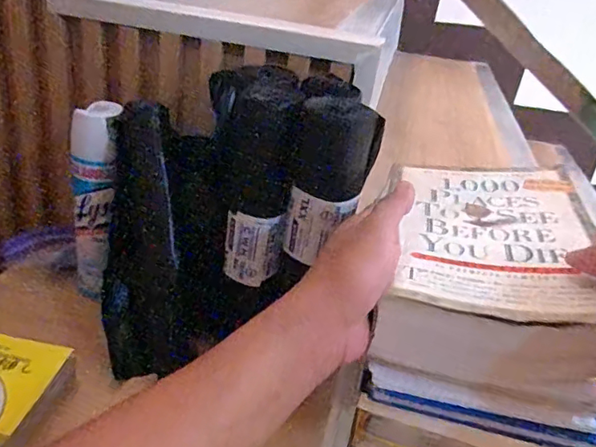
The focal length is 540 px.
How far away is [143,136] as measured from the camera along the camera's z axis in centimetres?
45.1

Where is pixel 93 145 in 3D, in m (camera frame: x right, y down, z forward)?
(-0.177, -0.067, 0.457)

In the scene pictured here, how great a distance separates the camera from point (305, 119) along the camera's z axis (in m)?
0.430

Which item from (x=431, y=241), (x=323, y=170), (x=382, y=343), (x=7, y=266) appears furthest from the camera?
(x=7, y=266)

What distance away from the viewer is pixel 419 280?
31.6cm

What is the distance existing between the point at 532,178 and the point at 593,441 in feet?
0.611

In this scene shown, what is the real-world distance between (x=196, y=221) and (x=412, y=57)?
4.209 ft

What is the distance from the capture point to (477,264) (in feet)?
1.100

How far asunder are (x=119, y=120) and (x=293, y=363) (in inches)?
11.25

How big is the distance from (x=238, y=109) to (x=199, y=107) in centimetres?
6.7

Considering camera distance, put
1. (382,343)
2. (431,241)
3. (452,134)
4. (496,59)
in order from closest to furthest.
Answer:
(382,343) < (431,241) < (452,134) < (496,59)

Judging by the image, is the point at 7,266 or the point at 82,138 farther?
the point at 7,266

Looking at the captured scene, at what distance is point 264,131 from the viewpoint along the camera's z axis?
444 mm

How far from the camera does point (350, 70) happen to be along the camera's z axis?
459 mm

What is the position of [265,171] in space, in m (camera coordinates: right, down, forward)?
(-0.028, -0.044, 0.448)

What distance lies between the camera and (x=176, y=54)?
48.1 cm

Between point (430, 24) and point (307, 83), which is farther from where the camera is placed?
point (430, 24)

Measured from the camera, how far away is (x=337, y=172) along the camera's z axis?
0.420 meters

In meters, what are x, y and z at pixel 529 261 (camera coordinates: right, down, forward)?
(0.140, 0.023, 0.336)

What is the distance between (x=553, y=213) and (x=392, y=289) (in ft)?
0.481

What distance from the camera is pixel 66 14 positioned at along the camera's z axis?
18.65 inches

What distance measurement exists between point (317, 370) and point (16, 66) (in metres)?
0.449

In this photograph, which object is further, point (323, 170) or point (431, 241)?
point (323, 170)
